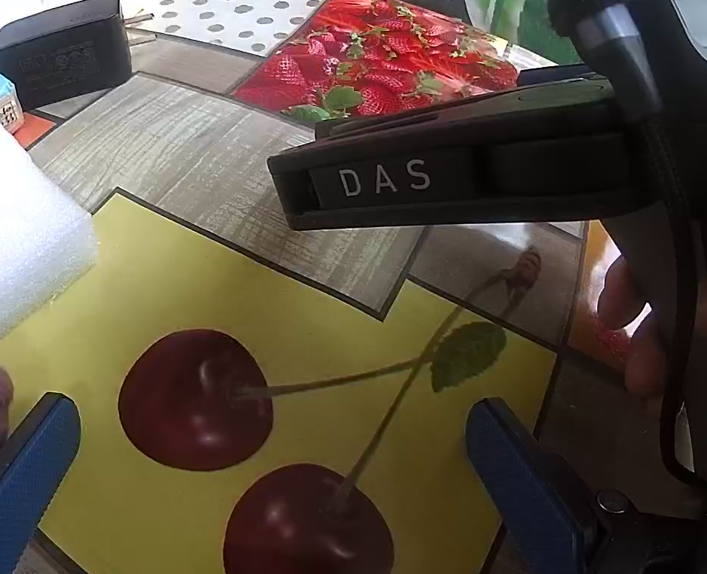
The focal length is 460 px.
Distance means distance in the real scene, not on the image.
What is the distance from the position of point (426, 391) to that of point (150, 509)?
7.7cm

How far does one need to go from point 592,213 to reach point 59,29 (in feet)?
0.694

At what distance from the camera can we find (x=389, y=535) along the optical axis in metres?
0.099

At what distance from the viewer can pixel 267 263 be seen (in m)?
0.140

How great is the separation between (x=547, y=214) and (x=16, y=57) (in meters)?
0.215

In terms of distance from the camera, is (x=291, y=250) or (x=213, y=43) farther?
(x=213, y=43)

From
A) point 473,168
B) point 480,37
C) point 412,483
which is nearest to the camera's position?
point 473,168

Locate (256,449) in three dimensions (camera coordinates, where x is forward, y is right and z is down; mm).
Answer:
(107, -23, 40)

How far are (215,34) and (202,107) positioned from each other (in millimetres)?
67

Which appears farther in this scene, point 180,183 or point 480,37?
point 480,37

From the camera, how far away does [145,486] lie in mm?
97

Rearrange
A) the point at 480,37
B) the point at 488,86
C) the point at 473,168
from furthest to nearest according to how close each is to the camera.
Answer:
the point at 480,37, the point at 488,86, the point at 473,168

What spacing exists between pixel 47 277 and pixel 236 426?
0.073 m

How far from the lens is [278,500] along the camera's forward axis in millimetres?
101

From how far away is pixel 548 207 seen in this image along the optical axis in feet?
0.243

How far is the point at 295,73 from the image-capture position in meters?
0.199

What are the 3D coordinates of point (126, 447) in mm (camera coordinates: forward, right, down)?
(102, -55, 41)

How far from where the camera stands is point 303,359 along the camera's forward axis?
12.3 centimetres

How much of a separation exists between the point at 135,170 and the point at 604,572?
18.2 cm

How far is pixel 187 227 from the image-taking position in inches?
5.71

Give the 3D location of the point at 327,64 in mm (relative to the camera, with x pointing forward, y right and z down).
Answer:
(204, -10, -106)

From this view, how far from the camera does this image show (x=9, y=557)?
5.8 cm

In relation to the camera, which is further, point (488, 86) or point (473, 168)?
point (488, 86)
